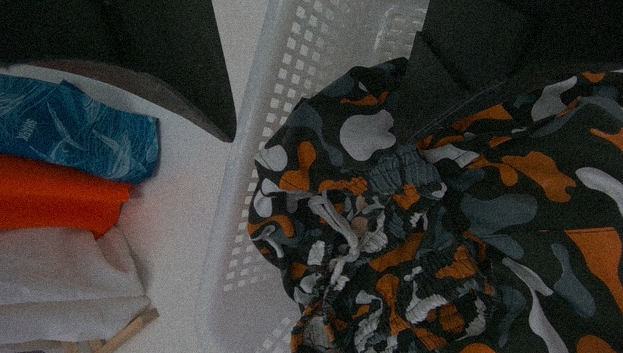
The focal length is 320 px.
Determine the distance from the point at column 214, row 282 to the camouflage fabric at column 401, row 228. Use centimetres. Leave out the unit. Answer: 14.2
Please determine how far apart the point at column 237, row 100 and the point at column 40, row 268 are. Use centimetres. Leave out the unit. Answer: 25.6
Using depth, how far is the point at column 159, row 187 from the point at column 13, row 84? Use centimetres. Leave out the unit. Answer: 17.4
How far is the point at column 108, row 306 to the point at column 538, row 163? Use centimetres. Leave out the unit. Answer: 44.1
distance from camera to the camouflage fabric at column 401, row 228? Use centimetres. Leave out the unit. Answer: 22.0
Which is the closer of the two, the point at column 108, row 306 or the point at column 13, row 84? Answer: point at column 13, row 84
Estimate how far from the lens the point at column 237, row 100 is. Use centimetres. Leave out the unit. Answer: 34.5
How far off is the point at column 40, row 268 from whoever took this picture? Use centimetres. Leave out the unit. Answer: 30.9
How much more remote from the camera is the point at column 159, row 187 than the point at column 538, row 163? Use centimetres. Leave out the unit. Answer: 23.6
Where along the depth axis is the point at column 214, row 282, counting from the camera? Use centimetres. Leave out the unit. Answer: 23.7
